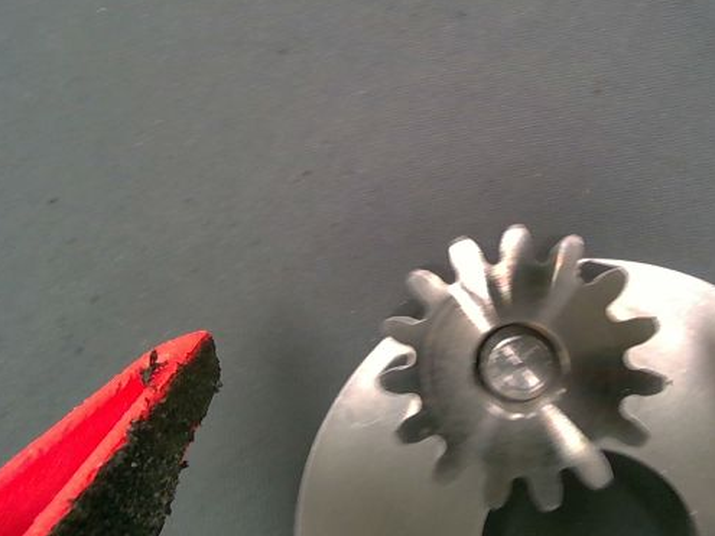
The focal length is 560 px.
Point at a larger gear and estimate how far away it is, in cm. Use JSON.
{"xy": [520, 377], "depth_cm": 9.7}
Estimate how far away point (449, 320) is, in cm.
10.2
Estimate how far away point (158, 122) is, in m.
0.142
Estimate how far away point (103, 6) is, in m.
0.144
